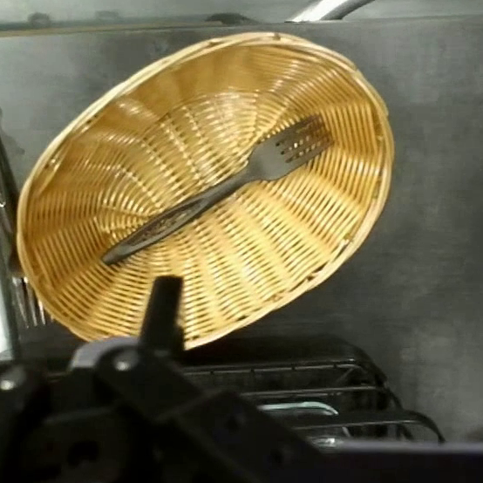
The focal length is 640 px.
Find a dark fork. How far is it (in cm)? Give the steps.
Location: (226, 186)
Opposite edges: (110, 248), (326, 129)
Span in the image = √((326 - 110)² + (248 - 129)²) = 247 px
Real span ≈ 15.5 cm
Distance = focal length × real span / span in the image = 640 × 15.5 / 247 = 40.2 cm
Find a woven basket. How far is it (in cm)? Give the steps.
Location: (173, 125)
Opposite edges: (36, 297), (373, 88)
Span in the image = √((373 - 36)² + (297 - 88)²) = 397 px
Real span ≈ 22.4 cm
Distance = focal length × real span / span in the image = 640 × 22.4 / 397 = 36.1 cm
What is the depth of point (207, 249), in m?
0.423
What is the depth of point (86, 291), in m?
0.396
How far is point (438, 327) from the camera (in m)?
0.455
